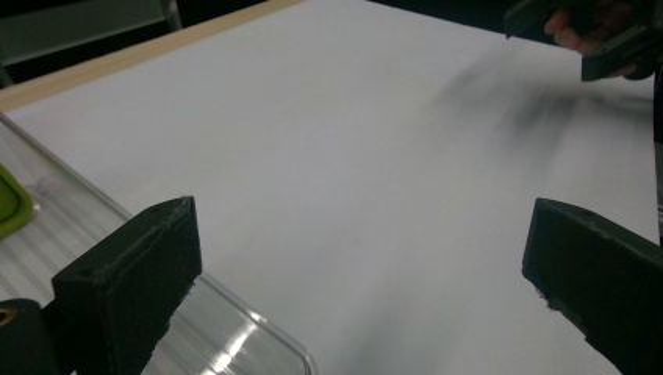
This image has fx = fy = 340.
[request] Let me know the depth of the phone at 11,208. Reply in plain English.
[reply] Close to 21.4 centimetres.
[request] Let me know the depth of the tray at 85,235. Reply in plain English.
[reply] Close to 21.5 centimetres.
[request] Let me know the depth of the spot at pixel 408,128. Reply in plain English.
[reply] Close to 31.9 centimetres.
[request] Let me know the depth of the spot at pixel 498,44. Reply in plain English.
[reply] Close to 47.1 centimetres.
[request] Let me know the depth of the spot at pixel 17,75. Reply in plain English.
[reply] Close to 158.4 centimetres.
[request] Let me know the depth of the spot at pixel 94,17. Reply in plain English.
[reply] Close to 144.4 centimetres.
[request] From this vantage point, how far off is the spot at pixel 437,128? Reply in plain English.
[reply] The depth is 32.2 centimetres.
